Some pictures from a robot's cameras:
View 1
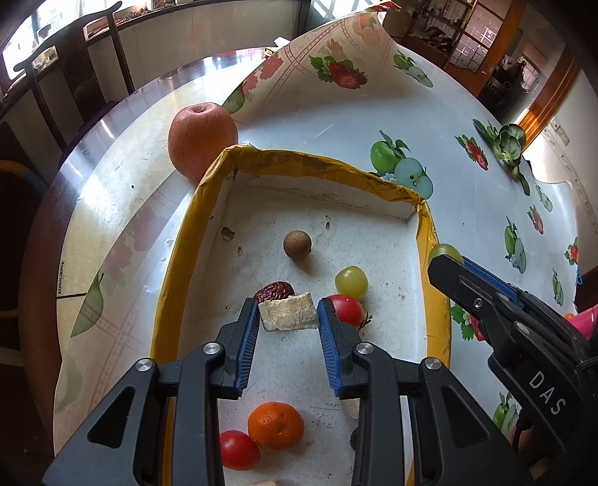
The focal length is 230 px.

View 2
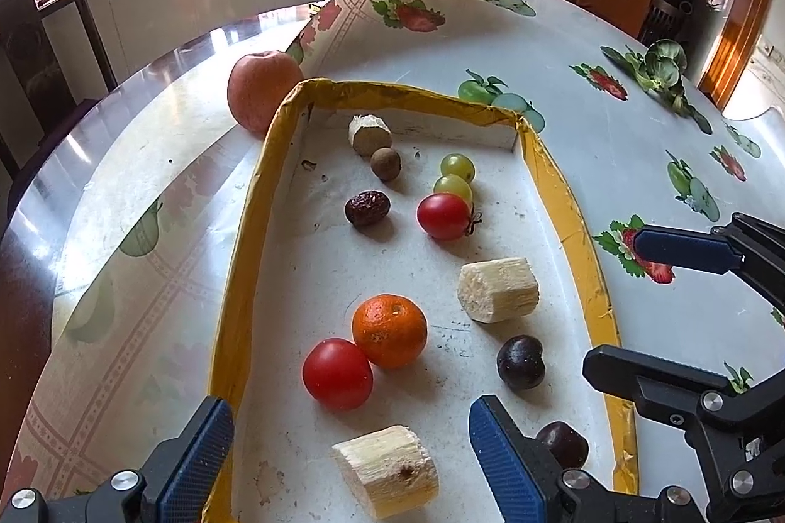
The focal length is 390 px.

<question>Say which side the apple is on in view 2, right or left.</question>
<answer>left</answer>
